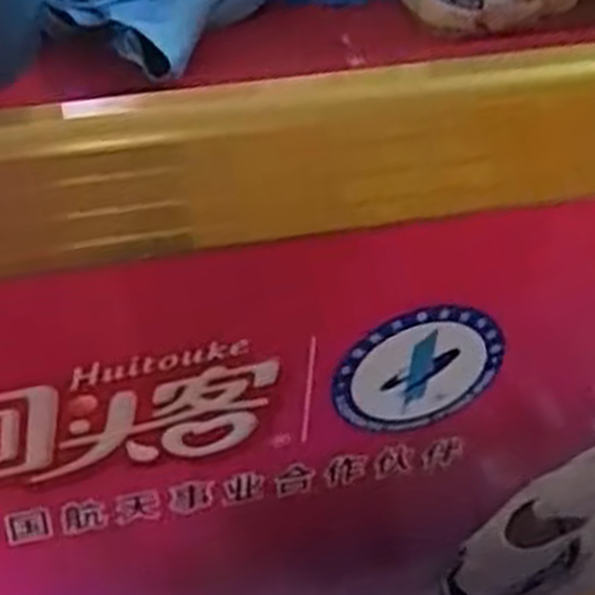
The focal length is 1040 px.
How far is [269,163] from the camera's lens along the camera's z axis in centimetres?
39.6

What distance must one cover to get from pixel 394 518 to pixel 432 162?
0.286m

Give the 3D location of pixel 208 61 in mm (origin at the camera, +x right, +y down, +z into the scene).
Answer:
(-37, -98, 425)

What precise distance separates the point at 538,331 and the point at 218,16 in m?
0.225

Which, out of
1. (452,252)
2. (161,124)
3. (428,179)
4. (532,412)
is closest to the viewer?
(161,124)

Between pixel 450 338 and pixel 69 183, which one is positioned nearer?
pixel 69 183

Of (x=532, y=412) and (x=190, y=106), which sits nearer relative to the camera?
(x=190, y=106)

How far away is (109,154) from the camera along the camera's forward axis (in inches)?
14.72

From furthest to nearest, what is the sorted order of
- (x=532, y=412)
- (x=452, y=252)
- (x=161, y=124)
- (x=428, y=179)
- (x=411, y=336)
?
(x=532, y=412)
(x=411, y=336)
(x=452, y=252)
(x=428, y=179)
(x=161, y=124)

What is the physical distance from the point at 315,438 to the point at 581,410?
0.514 ft

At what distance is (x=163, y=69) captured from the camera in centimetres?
41.4

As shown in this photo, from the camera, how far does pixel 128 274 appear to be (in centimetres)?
42.2

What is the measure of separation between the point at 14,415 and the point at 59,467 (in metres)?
0.043

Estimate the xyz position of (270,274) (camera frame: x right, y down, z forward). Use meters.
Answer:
(-0.012, -0.010, 0.445)

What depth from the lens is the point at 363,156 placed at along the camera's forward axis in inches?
15.99

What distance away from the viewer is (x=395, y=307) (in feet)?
1.621

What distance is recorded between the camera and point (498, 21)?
45.9 centimetres

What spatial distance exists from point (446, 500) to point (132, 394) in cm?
22.8

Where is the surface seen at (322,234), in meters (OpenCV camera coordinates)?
(0.010, -0.026, 0.429)

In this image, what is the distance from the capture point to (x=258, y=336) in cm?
48.1

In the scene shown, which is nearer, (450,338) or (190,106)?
(190,106)

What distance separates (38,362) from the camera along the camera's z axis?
1.502 feet

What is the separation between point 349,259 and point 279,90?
92 millimetres
